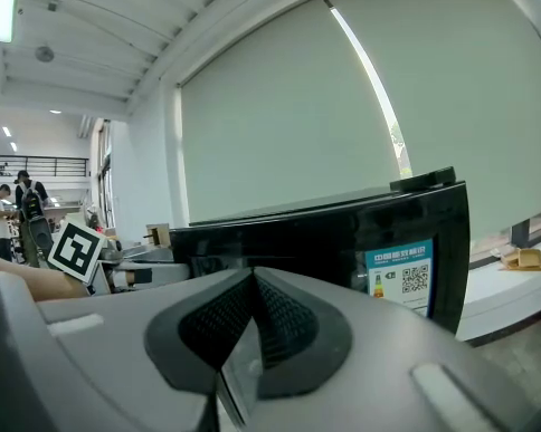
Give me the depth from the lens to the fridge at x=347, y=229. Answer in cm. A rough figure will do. Looks like 17 centimeters.
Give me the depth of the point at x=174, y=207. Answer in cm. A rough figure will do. Looks like 158 centimeters.
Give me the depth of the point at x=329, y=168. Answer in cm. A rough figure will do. Looks like 103 centimeters.
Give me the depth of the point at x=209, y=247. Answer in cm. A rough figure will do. Looks like 23 centimeters.
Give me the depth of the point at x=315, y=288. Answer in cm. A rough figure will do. Looks like 9 centimeters.
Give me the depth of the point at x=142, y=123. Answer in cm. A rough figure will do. Looks like 174 centimeters.
